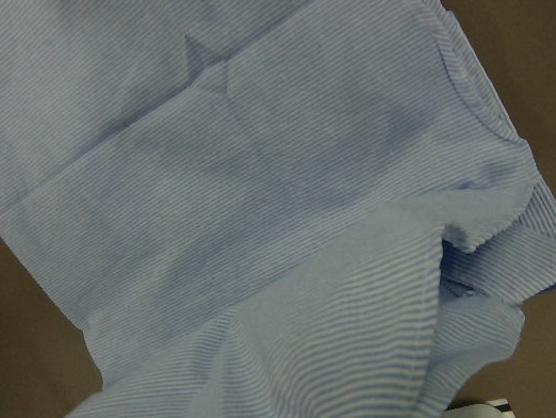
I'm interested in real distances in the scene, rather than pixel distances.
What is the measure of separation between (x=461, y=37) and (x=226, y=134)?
0.476 feet

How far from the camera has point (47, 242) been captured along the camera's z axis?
39.1 centimetres

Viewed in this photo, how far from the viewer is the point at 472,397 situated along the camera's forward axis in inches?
14.06

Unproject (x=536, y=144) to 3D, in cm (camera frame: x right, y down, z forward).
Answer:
(14.9, -3.7, 27.9)

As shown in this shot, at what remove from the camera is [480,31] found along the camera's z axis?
265mm

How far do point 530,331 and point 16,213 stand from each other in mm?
388

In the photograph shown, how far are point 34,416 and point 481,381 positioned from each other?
16.12 inches

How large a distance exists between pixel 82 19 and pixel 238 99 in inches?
4.32

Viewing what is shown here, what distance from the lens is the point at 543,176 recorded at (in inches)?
11.20

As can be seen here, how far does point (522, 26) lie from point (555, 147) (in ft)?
0.233

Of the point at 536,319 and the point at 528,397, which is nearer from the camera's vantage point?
the point at 536,319

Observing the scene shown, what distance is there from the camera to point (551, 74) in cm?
26.5

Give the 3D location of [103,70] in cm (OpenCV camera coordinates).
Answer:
(-10.9, -8.6, 31.2)

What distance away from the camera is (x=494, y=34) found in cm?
26.4

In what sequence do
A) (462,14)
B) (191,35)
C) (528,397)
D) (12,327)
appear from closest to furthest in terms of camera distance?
(462,14) < (191,35) < (528,397) < (12,327)

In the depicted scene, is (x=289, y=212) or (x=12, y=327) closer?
(x=289, y=212)

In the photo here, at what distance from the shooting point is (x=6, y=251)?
1.346ft

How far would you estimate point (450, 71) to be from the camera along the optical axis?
10.32 inches

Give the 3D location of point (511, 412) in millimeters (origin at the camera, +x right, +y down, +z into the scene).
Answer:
(170, 148, 353)

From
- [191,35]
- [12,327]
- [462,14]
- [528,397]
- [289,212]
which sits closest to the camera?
[462,14]

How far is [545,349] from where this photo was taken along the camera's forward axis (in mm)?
328
